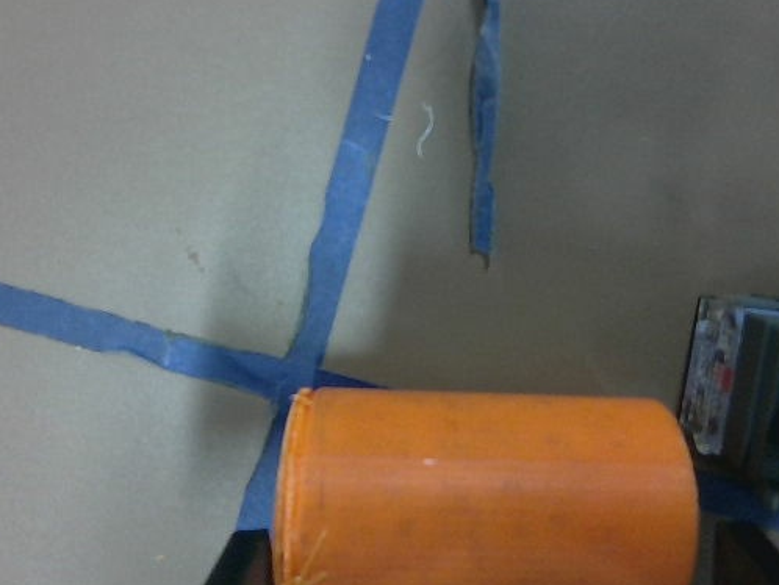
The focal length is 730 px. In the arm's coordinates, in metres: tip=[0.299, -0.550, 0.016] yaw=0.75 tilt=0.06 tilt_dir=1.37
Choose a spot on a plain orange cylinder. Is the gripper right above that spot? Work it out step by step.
Plain orange cylinder: pixel (490, 504)
Going straight down, the gripper lands at: (486, 542)
Gap right in the picture ≈ -0.001 m
Gap up in the picture ≈ 0.016 m
Picture right, in the arm's axes = (cos(yaw), sin(yaw)) = (cos(0.75), sin(0.75)) = (0.732, 0.682)
Picture up, in the arm's axes = (-sin(yaw), cos(yaw)) = (-0.682, 0.732)
Move = gap right × picture right + gap up × picture up = -0.001 × (0.732, 0.682) + 0.016 × (-0.682, 0.732) = (-0.012, 0.011) m
Goal = tip + move = (0.299, -0.550) + (-0.012, 0.011) = (0.287, -0.539) m
Length of the move = √((-0.012)² + 0.011²) = 0.016 m
Lined up (within 0.02 m)? 0.016 < 0.02, so yes
